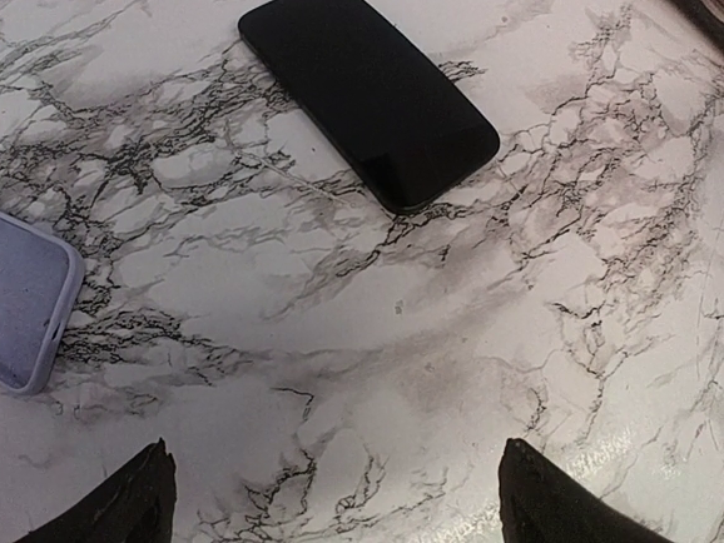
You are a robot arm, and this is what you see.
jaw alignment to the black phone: Right 3 cm and up 6 cm
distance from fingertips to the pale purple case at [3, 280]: 19 cm
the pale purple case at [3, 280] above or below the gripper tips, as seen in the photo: Above
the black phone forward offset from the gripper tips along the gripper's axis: 14 cm
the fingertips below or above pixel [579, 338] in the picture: Below
